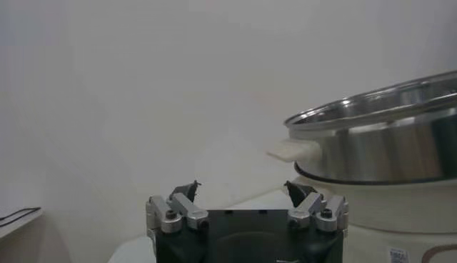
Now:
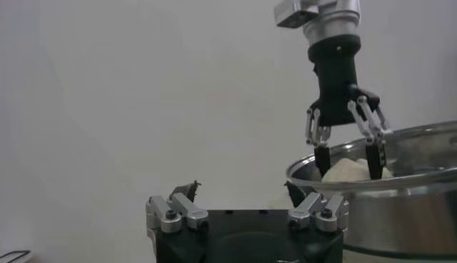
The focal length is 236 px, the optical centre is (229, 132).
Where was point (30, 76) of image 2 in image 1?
[23, 37]
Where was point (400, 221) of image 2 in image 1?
[389, 152]
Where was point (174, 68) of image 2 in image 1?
[171, 28]
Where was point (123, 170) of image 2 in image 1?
[124, 132]
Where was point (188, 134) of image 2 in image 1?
[187, 96]
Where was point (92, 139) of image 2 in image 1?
[92, 101]
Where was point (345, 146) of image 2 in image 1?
[342, 102]
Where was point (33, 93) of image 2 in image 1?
[28, 56]
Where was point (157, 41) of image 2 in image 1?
[152, 0]
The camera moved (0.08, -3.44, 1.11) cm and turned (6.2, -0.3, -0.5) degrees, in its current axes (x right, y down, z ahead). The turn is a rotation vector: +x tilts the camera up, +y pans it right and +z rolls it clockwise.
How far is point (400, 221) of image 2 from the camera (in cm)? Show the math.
Match in image 1: (389, 152)
Lens distortion: small
Corrected for the turn = (389, 152) rotated by (-6.2, 0.3, 0.5) degrees = (393, 180)
Parallax in y = 180 − 221 = -41 px
Pixels from centre = 180 − 132 = 48 px
Depth = (focal length × move down − pixels from centre × move ahead) ÷ parallax = (236 × (-3.44) − 48 × 1.11) ÷ (-41) = (-811.84 − 53.28) ÷ (-41) = -865.12 ÷ (-41) = 21.1 cm
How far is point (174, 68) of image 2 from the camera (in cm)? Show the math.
Match in image 1: (171, 28)
Lens distortion: small
Corrected for the turn = (171, 28) rotated by (-6.2, 0.3, 0.5) degrees = (175, 57)
Parallax in y = 57 − 68 = -11 px
Pixels from centre = 57 − 132 = -75 px
Depth = (focal length × move down − pixels from centre × move ahead) ÷ parallax = (236 × (-3.44) − (-75) × 1.11) ÷ (-11) = (-811.84 − (-83.25)) ÷ (-11) = -728.59 ÷ (-11) = 66.2 cm
